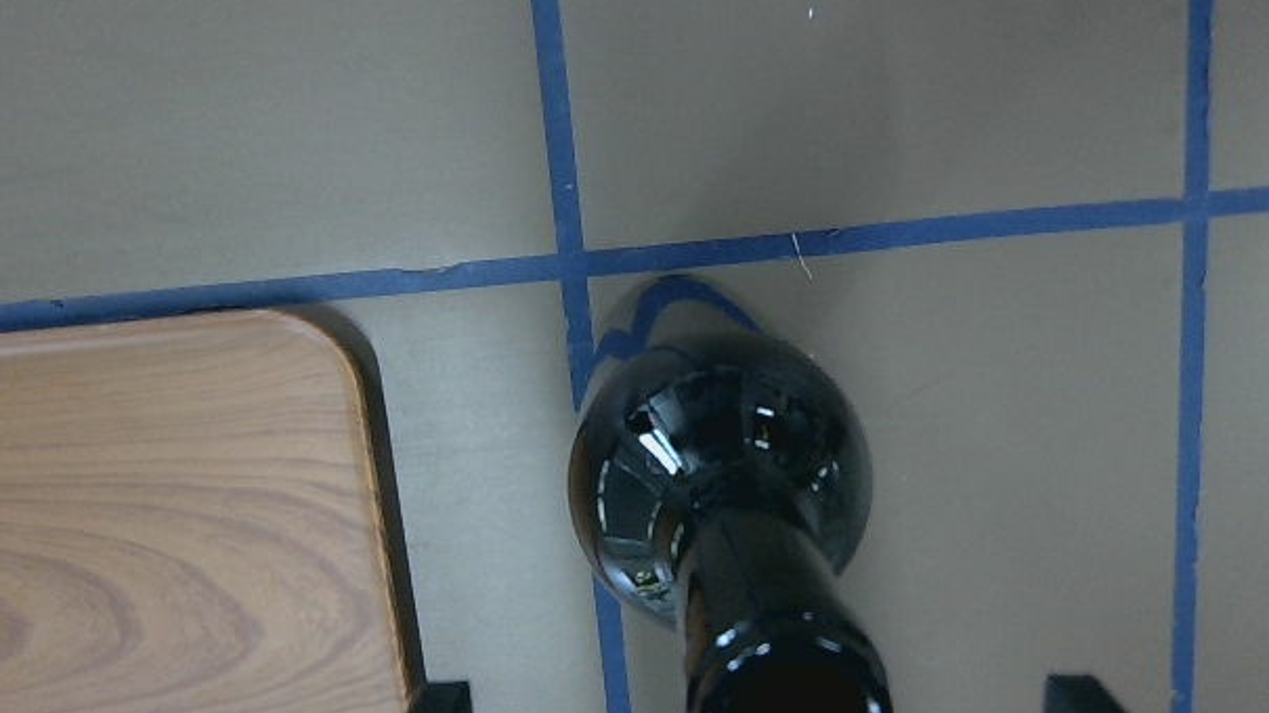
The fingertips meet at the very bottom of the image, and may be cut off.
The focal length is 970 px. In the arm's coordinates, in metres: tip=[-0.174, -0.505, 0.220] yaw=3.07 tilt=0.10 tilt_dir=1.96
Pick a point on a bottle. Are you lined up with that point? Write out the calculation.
Bottle: pixel (720, 468)
Where the gripper would land: (752, 705)
Error right in the image ~ -0.001 m
Error up in the image ~ 0.026 m
Image right, in the arm's axes = (cos(yaw), sin(yaw)) = (cos(3.07), sin(3.07)) = (-0.997, 0.072)
Image up, in the arm's axes = (-sin(yaw), cos(yaw)) = (-0.072, -0.997)
Move = error right * image right + error up * image up = -0.001 * (-0.997, 0.072) + 0.026 * (-0.072, -0.997) = (-0.001, -0.026) m
Goal = tip + move = (-0.174, -0.505) + (-0.001, -0.026) = (-0.175, -0.531) m
Distance to move = sqrt((-0.001)**2 + (-0.026)**2) = 0.026 m
Lined up (within 0.02 m)? 0.026 >= 0.02, so no
